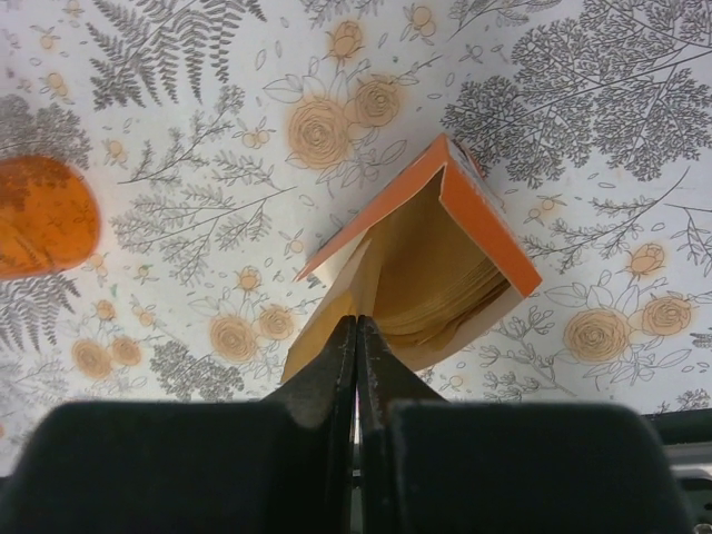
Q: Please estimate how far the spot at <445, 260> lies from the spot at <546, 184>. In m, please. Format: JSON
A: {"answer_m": 0.116}
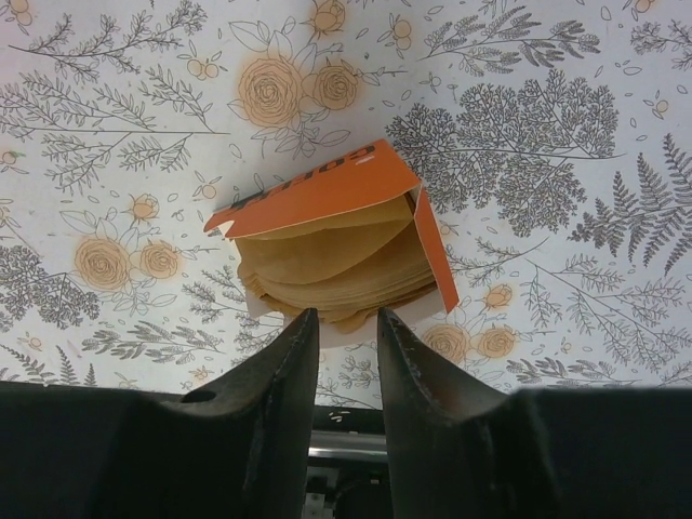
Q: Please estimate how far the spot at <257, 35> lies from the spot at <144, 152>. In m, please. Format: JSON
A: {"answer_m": 0.106}
